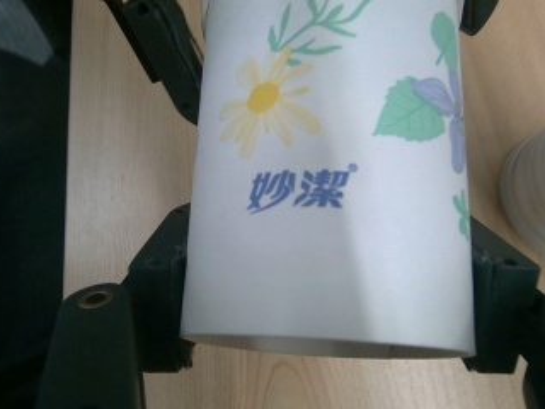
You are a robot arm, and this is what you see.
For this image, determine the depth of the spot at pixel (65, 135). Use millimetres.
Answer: 249
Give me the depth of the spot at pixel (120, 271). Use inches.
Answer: 7.1
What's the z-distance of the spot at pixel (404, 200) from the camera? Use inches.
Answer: 2.4
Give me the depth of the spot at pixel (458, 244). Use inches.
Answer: 2.6
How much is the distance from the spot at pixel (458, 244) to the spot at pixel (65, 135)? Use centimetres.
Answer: 25.7
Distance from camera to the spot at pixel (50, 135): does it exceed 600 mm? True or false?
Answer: false
